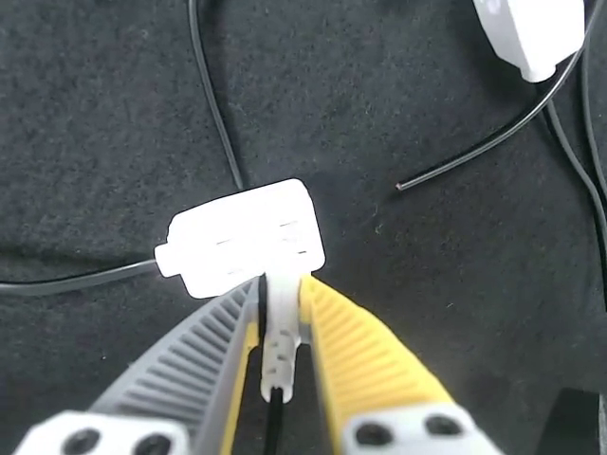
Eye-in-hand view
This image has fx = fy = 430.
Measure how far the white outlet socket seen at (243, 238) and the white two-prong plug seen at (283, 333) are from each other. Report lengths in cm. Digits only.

3.9

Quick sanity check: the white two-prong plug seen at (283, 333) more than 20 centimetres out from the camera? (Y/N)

N

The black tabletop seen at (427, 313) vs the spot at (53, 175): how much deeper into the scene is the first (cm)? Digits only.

5.8

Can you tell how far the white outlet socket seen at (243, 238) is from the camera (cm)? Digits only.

14.9

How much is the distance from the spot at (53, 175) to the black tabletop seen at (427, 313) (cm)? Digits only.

16.7

